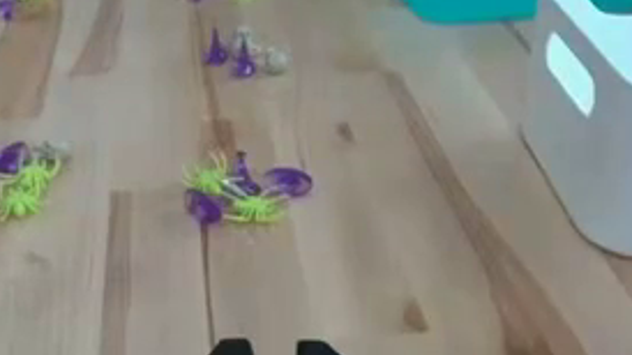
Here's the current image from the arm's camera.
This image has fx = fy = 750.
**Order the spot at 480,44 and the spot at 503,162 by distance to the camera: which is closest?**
That's the spot at 503,162.

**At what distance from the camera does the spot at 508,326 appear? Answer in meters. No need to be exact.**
0.31m.

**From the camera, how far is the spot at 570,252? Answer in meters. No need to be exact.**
0.35m from the camera.

